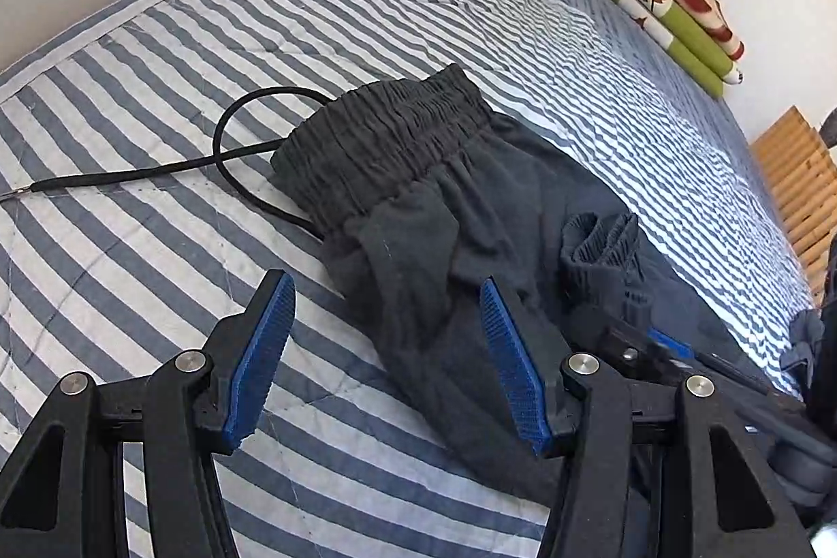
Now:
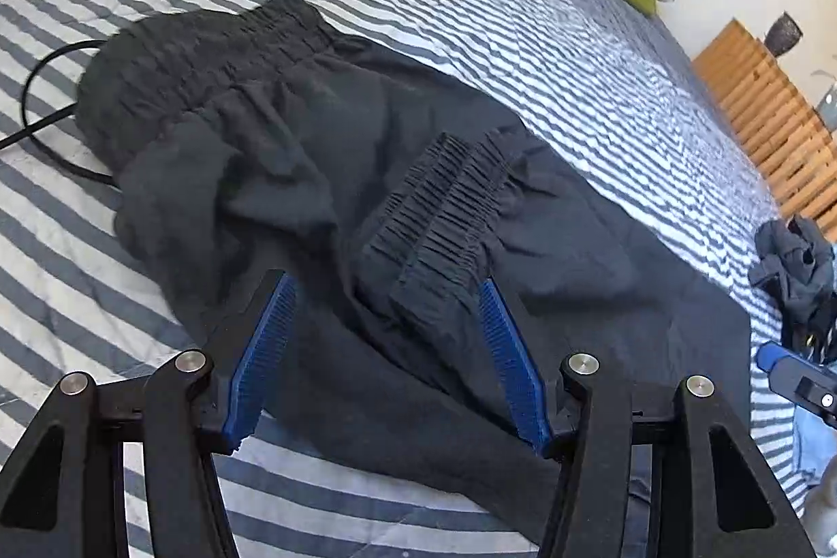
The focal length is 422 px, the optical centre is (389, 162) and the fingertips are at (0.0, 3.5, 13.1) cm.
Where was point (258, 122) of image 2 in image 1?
[466, 195]
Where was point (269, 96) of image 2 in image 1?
[466, 171]
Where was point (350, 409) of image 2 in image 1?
[503, 437]
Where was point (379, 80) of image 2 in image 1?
[529, 159]
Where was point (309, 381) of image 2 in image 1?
[479, 414]
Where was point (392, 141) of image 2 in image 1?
[543, 218]
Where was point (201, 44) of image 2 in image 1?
[416, 117]
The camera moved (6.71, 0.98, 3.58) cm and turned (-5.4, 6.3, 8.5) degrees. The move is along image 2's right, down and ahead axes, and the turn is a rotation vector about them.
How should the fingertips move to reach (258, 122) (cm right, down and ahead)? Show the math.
Same point in image 1: (466, 195)
Lens distortion: small
Without the rotation = (466, 195) rotated by (5.4, -6.3, -8.5) degrees = (420, 147)
Disparity in x = 420 - 258 = 162 px
Pixels from centre = 420 - 389 = 31 px
Depth = (focal length × move right - pixels from centre × move ahead) / disparity = (422 × 6.71 - 31 × 3.58) / 162 = (2831.62 - 110.98) / 162 = 2720.64 / 162 = 16.8 cm
Right of the camera ≈ -5.4 cm
Down from the camera ≈ -1.7 cm
Offset = (right, down, depth) - fingertips = (-5.4, -1.7, 16.8) - (0.0, 3.5, 13.1) = (-5.4, -5.2, 3.7) cm
Would closing now pinch that exact spot? no
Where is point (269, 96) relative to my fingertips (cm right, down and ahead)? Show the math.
Same point in image 1: (466, 171)
Lens distortion: small
Without the rotation = (466, 171) rotated by (5.4, -6.3, -8.5) degrees = (417, 123)
Disparity in x = 417 - 269 = 148 px
Pixels from centre = 417 - 389 = 28 px
Depth = (focal length × move right - pixels from centre × move ahead) / disparity = (422 × 6.71 - 28 × 3.58) / 148 = (2831.62 - 100.24) / 148 = 2731.38 / 148 = 18.5 cm
Right of the camera ≈ -5.4 cm
Down from the camera ≈ -3.0 cm
Offset = (right, down, depth) - fingertips = (-5.4, -3.0, 18.5) - (0.0, 3.5, 13.1) = (-5.4, -6.5, 5.4) cm
Would closing now pinch that exact spot? no
